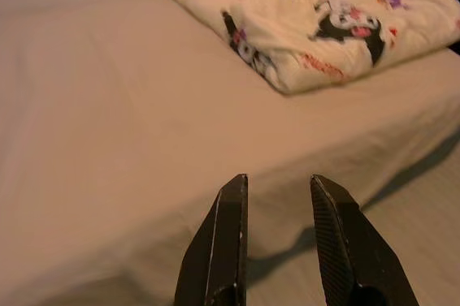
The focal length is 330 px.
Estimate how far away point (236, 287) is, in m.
0.068
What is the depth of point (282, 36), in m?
0.731
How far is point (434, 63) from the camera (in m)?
0.910
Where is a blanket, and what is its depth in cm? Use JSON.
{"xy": [311, 24], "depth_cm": 81.3}
